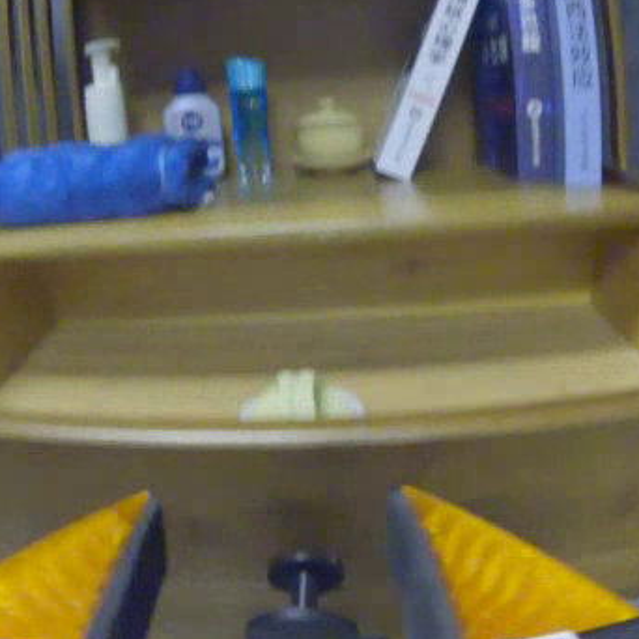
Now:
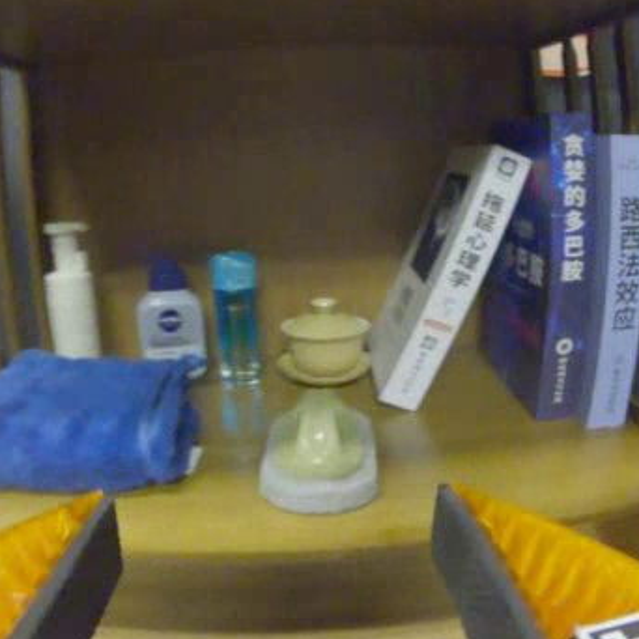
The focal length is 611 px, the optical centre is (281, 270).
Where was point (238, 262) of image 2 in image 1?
[250, 67]
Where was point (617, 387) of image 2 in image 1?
[587, 144]
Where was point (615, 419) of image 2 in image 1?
[591, 176]
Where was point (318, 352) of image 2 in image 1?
[321, 136]
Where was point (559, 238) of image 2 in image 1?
[516, 18]
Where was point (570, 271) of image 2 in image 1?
[529, 43]
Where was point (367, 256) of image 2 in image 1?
[366, 76]
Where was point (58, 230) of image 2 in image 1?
[95, 49]
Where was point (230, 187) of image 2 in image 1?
[245, 23]
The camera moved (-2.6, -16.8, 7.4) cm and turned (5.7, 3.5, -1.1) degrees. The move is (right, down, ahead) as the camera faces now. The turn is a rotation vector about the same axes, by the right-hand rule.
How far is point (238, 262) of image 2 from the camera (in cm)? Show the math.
In image 1: (250, 67)
Lens distortion: too large to triangulate
Estimated depth ≈ 53.3 cm
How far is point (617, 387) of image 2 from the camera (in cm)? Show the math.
In image 1: (587, 144)
Lens distortion: too large to triangulate
Estimated depth ≈ 39.9 cm
